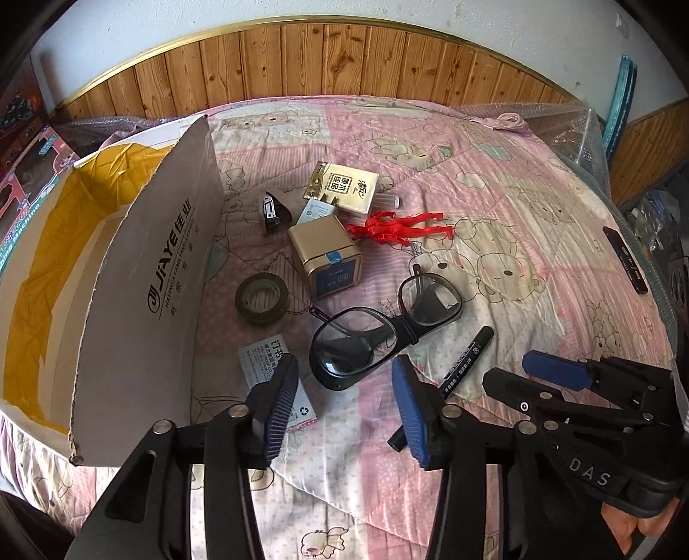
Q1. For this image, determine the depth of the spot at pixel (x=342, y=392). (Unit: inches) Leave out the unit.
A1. 7.5

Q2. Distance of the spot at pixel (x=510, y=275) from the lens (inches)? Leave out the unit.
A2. 10.4

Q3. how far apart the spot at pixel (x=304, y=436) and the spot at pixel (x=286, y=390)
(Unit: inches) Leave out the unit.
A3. 4.0

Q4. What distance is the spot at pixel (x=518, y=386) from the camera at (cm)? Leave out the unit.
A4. 11.6

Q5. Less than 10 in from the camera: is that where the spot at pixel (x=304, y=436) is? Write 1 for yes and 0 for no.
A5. 1

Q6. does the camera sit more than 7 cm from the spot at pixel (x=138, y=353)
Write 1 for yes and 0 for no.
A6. 1

